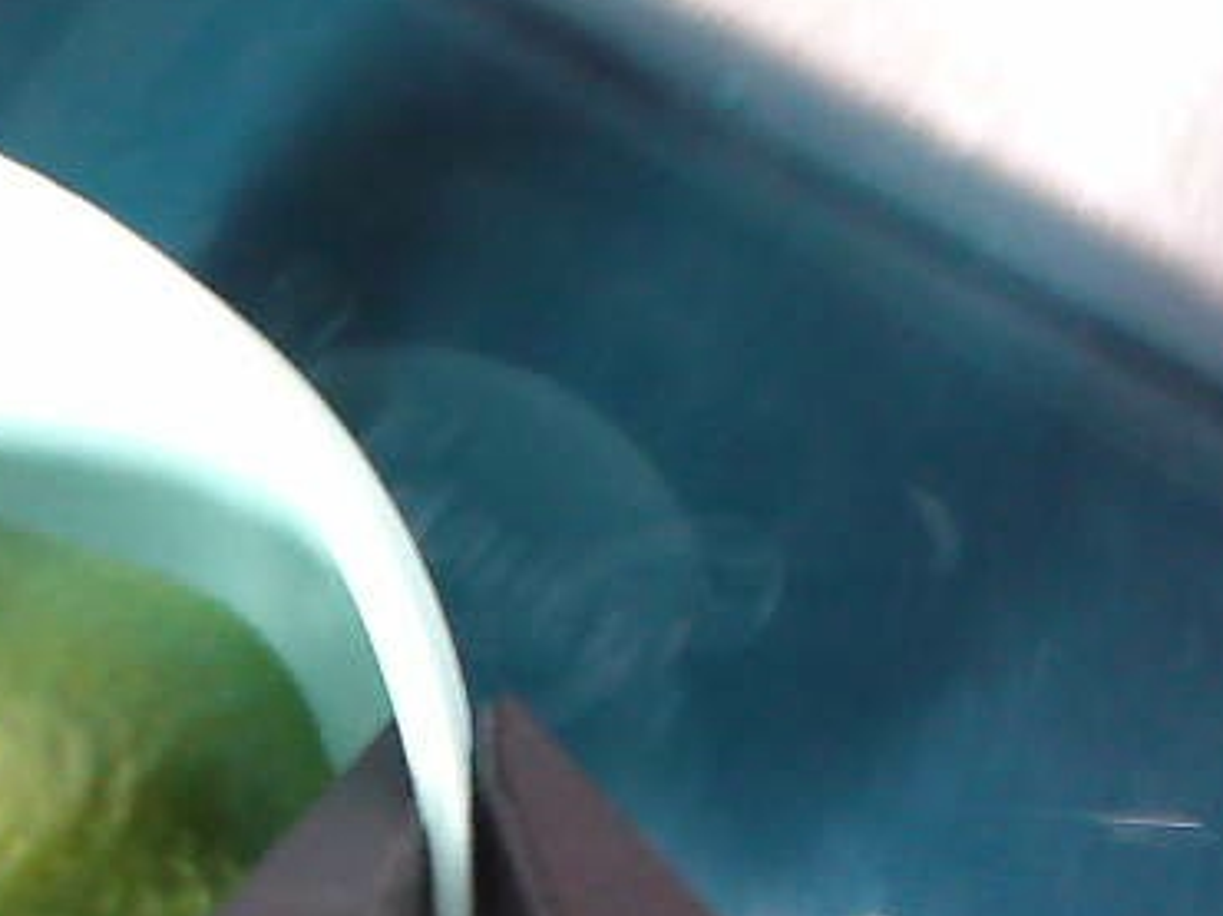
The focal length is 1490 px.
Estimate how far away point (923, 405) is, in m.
0.193
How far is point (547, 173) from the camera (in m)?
0.207
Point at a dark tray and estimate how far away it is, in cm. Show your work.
Pixel: (1009, 623)
Opposite edges: (487, 694), (849, 105)
Apparent span = sqrt((849 - 487)^2 + (694 - 105)^2) = 691 px
Real span ≈ 9.3 cm
Depth = focal length * real span / apparent span = 1490 * 9.3 / 691 = 20.1 cm
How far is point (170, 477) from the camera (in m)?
0.149
